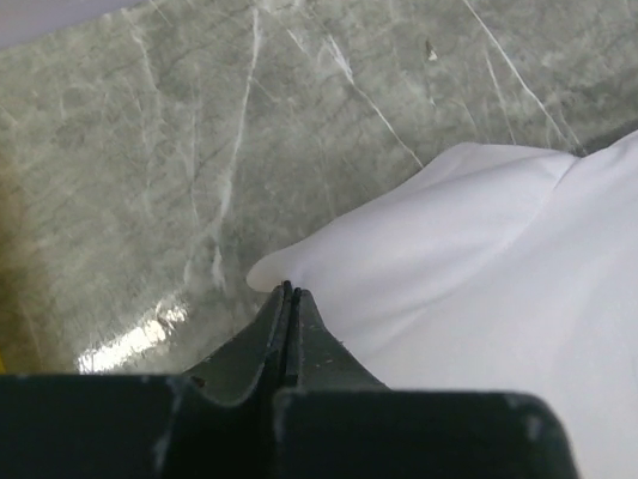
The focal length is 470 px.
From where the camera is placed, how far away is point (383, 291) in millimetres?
265

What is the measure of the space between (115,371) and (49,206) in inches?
3.58

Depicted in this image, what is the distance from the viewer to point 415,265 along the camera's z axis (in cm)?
26.7

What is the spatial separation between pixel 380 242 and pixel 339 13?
144 mm

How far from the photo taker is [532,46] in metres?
0.316

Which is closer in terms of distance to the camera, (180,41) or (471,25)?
(180,41)

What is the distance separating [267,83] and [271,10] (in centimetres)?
4.6

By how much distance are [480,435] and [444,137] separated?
28.1 cm

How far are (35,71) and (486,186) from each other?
258mm

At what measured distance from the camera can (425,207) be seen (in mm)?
267

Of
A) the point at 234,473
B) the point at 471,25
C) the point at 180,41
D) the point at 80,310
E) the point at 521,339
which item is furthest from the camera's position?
the point at 471,25

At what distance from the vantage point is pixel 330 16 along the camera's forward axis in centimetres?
28.5

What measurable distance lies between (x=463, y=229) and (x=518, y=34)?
148mm

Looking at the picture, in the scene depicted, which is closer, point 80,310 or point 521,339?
point 80,310

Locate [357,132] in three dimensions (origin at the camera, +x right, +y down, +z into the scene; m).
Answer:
(0.023, -0.064, 0.280)

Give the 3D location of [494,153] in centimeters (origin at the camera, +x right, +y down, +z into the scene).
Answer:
(11.0, -5.4, 29.5)

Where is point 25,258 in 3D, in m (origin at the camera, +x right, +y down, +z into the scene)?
(-0.147, 0.009, 0.231)

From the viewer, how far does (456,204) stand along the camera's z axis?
27.2 cm

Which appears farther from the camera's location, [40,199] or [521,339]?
[521,339]

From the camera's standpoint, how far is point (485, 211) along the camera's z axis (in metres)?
0.277

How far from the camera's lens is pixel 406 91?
0.954ft

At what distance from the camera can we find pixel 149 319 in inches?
9.51

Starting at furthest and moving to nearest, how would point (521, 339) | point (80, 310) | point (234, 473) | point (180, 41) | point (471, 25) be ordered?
point (471, 25), point (521, 339), point (180, 41), point (80, 310), point (234, 473)
